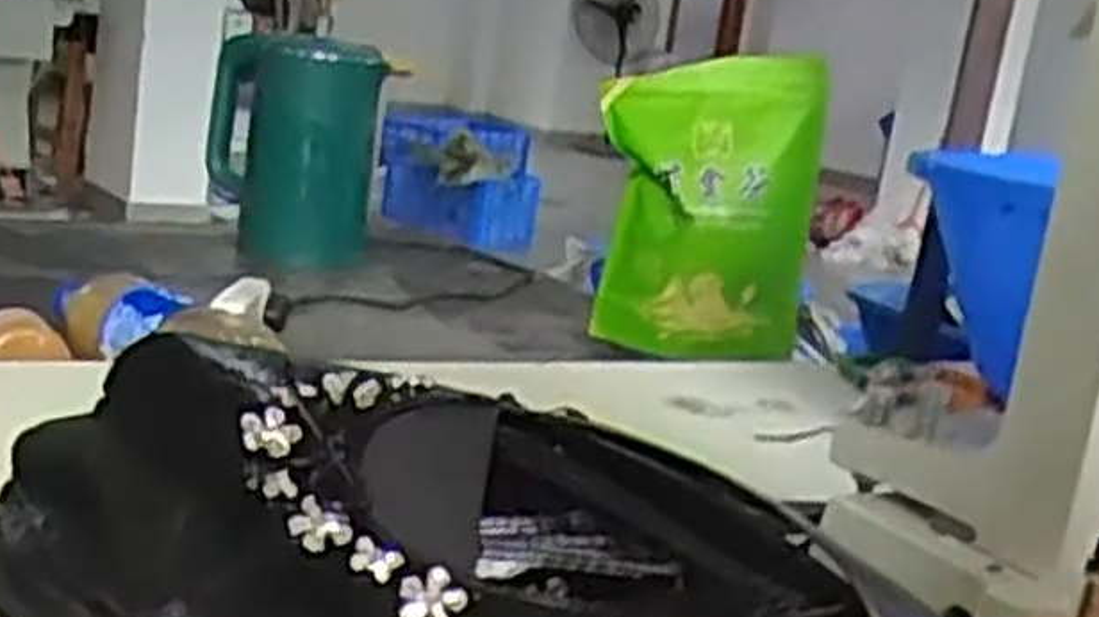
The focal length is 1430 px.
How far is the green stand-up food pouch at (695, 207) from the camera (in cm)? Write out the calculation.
Endpoints: (713, 58), (713, 360)
Real size ≈ 27.6 cm
Size in the image = 360 - 58 = 302 px
Distance from the camera = focal length × real size / size in the image = 1430 × 27.6 / 302 = 130.7 cm
